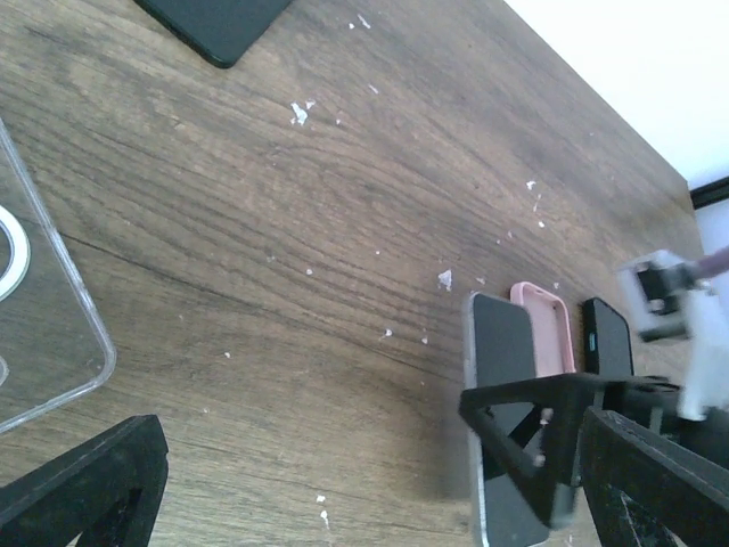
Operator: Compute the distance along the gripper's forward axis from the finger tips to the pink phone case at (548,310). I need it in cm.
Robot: 30.3 cm
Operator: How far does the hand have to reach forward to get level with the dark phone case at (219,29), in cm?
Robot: 25.0 cm
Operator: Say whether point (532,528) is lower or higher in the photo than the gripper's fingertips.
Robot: Lower
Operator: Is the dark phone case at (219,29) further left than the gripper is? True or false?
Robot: True
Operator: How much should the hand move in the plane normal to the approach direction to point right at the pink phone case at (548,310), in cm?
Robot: 17.2 cm to the right / 13.7 cm down
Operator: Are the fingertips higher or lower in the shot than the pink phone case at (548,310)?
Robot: Lower
